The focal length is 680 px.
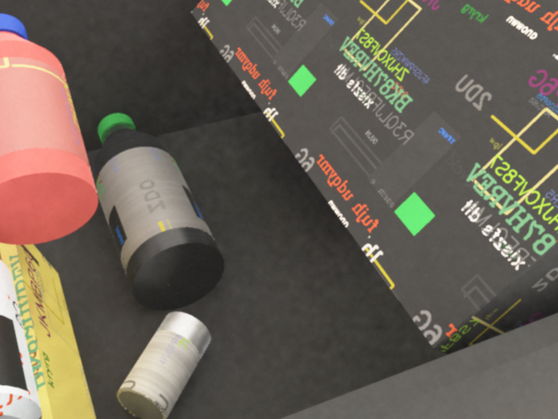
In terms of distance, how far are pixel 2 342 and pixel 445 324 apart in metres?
0.188

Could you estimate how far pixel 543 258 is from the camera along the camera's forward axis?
10.85 inches

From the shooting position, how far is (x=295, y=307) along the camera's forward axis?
0.480m

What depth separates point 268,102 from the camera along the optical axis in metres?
0.411

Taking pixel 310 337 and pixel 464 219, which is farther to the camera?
pixel 310 337

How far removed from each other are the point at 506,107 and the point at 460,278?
0.080m

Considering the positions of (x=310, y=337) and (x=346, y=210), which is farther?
(x=310, y=337)

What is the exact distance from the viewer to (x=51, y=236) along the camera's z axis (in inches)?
14.14

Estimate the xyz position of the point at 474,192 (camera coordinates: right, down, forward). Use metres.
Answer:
(0.086, -0.007, 0.301)

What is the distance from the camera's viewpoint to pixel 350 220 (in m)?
0.340

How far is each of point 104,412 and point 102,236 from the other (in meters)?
0.149

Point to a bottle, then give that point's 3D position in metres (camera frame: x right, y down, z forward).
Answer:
[19,138], at (-0.124, -0.034, 0.323)

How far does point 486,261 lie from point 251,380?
20.3cm

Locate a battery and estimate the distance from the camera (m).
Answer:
(164,367), 0.405 m

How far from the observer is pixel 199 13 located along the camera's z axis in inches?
19.54

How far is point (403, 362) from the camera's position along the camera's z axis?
1.480ft

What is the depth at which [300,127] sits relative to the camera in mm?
386

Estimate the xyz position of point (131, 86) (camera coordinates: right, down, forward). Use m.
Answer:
(-0.123, -0.103, 0.568)

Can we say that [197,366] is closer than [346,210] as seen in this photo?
No
